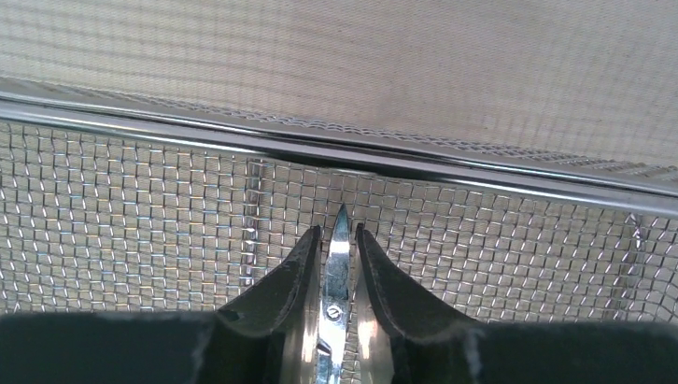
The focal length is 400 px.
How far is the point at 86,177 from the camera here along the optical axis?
0.150 metres

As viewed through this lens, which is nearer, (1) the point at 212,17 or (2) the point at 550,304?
(1) the point at 212,17

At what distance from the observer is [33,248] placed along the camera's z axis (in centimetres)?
16.0

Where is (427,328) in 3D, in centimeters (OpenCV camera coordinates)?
(1.4, 2.2, 6.5)

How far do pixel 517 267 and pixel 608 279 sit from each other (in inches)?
1.48

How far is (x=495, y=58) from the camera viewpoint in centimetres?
13.3

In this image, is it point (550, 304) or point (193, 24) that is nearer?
point (193, 24)

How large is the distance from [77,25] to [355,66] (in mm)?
94

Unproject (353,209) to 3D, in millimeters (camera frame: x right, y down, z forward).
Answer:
(5, 7, 152)

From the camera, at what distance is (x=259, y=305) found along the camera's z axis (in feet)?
0.264

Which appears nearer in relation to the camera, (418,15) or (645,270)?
(418,15)

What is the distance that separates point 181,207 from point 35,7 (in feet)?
0.266

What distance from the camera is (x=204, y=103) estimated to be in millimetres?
140

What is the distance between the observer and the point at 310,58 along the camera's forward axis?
13.5 centimetres

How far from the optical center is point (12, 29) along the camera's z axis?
0.134m

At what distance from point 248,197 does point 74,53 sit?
0.250 feet

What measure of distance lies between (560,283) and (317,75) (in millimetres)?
125

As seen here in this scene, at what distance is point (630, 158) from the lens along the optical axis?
0.144m

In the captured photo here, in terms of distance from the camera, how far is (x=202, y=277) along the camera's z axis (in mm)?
162

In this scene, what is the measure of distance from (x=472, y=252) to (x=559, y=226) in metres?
0.034

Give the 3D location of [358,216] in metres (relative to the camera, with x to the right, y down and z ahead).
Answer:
(0.007, 0.009, 0.153)
